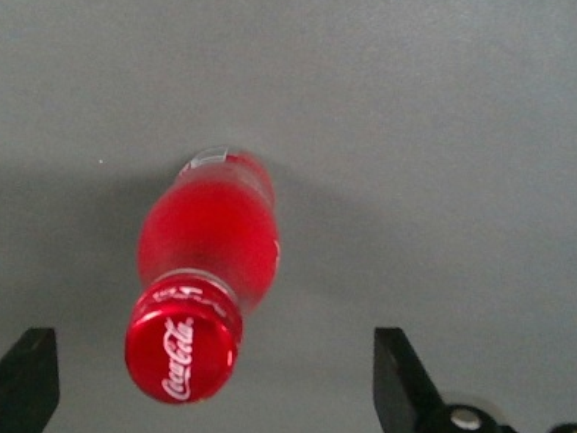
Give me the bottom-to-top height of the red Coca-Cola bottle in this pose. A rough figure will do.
19cm.

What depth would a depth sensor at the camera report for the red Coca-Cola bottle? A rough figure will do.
16cm.

